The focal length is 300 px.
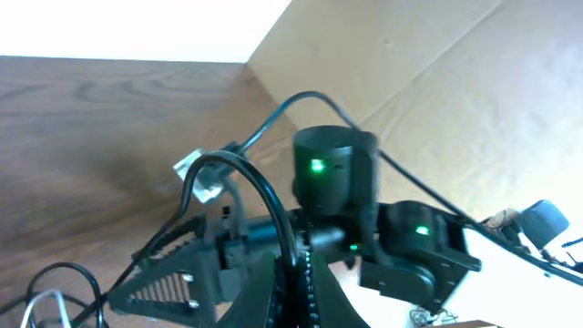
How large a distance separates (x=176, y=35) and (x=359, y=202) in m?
0.642

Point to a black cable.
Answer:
(264, 186)

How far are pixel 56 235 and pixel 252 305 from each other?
430 millimetres

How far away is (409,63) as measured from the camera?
29.96 inches

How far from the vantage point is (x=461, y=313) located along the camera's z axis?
227mm

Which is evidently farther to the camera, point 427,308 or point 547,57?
point 547,57

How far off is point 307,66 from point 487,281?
775 mm

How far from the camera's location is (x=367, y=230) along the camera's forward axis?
236mm

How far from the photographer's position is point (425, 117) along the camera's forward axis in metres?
0.777

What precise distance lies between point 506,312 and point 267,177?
553 millimetres

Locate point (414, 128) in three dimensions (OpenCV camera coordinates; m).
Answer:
(0.327, -0.096, 0.797)

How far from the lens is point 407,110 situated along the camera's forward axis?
0.793m

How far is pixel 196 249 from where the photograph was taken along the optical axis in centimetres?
21.0

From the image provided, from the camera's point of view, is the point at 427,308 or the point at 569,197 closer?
the point at 427,308

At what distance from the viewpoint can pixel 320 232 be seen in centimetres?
24.3

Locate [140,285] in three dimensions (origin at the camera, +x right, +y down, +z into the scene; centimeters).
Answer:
(-11.2, 8.8, 21.4)

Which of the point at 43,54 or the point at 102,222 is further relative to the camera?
the point at 43,54

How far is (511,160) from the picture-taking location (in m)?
0.715
